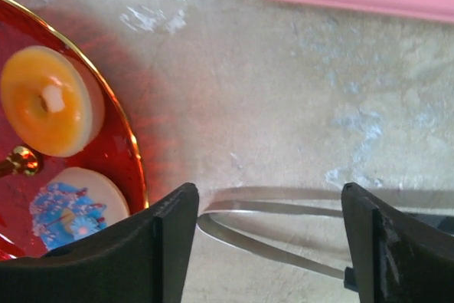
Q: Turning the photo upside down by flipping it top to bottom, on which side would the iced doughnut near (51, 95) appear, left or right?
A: left
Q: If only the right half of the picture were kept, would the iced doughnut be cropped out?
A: yes
